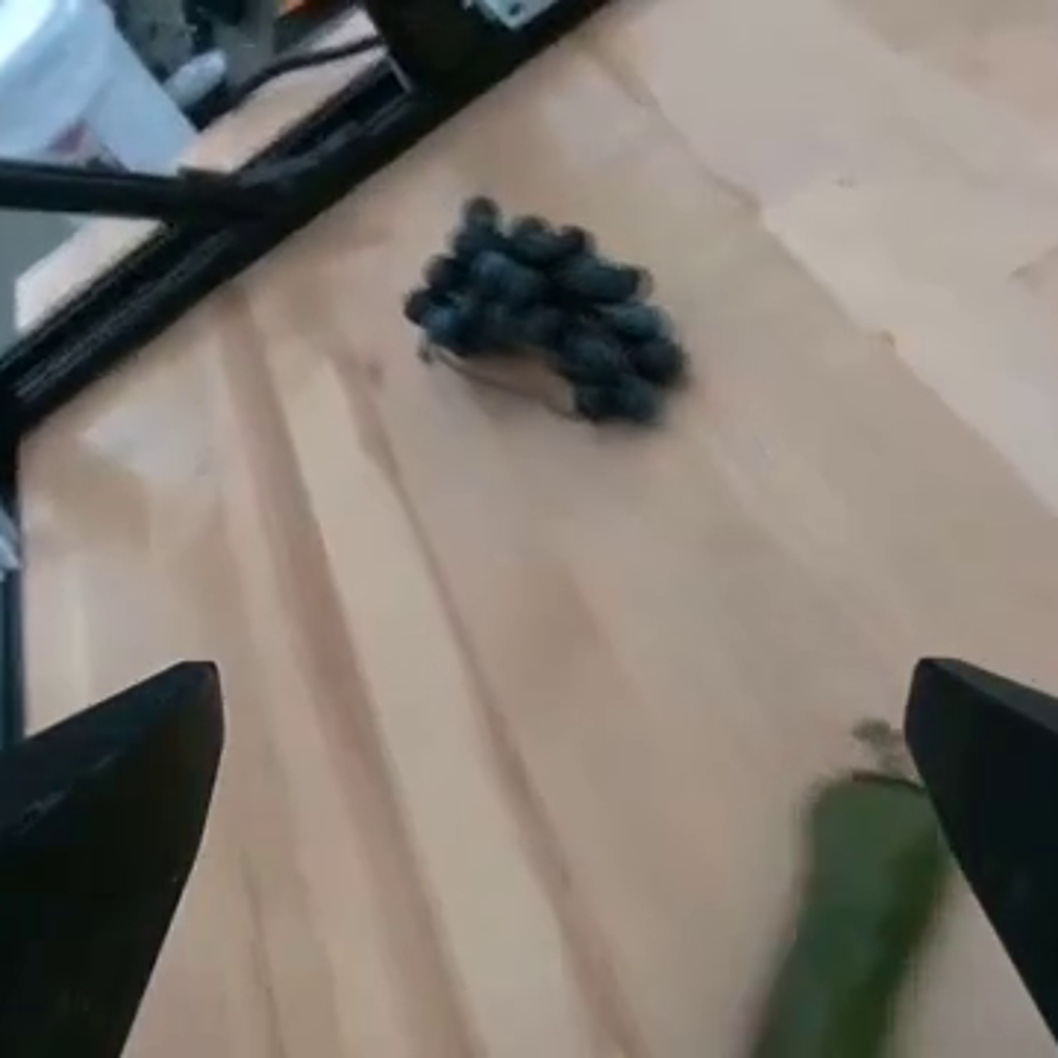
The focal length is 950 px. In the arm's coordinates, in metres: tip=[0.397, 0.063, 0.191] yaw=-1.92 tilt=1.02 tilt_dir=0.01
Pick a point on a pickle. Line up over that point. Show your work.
Pickle: pixel (856, 900)
Going straight down, the gripper lands at: (852, 932)
Offset right in the image: about 0.003 m
Offset up in the image: about 0.007 m
Image right, in the arm's axes = (cos(yaw), sin(yaw)) = (cos(-1.92), sin(-1.92)) = (-0.342, -0.940)
Image up, in the arm's axes = (-sin(yaw), cos(yaw)) = (0.940, -0.342)
Move = offset right * image right + offset up * image up = 0.003 * (-0.342, -0.940) + 0.007 * (0.940, -0.342) = (0.006, -0.005) m
Target = tip + move = (0.397, 0.063) + (0.006, -0.005) = (0.403, 0.058) m
Length of the move = sqrt(0.006^2 + (-0.005)^2) = 0.008 m
Already lined up (within 0.02 m)? 0.008 < 0.02, so yes
